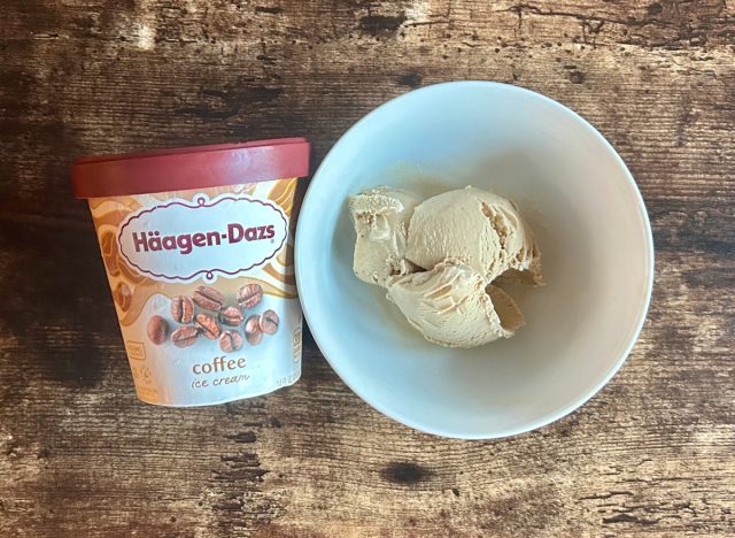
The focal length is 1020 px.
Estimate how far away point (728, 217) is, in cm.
48.5
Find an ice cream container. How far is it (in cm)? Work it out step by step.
Pixel: (202, 264)
Endpoints: (184, 150), (223, 400)
Apparent span = √((223 − 184)² + (400 − 150)²) = 253 px
Actual span ≈ 10.4 cm
Depth = focal length × actual span / apparent span = 1020 × 10.4 / 253 = 41.9 cm
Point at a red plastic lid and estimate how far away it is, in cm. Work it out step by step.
Pixel: (191, 168)
Endpoints: (71, 179), (308, 156)
Apparent span = √((308 − 71)² + (179 − 156)²) = 238 px
Actual span ≈ 9.4 cm
Depth = focal length × actual span / apparent span = 1020 × 9.4 / 238 = 40.3 cm
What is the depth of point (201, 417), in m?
0.49
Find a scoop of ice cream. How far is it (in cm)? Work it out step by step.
Pixel: (455, 305)
Endpoints: (388, 286), (521, 324)
Apparent span = √((521 − 388)² + (324 − 286)²) = 138 px
Actual span ≈ 6.0 cm
Depth = focal length × actual span / apparent span = 1020 × 6.0 / 138 = 44.3 cm
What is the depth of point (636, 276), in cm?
42.5
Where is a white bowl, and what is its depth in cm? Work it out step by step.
Pixel: (564, 230)
Endpoints: (481, 82), (485, 437)
Apparent span = √((485 − 481)² + (437 − 82)²) = 355 px
Actual span ≈ 15.6 cm
Depth = focal length × actual span / apparent span = 1020 × 15.6 / 355 = 44.8 cm
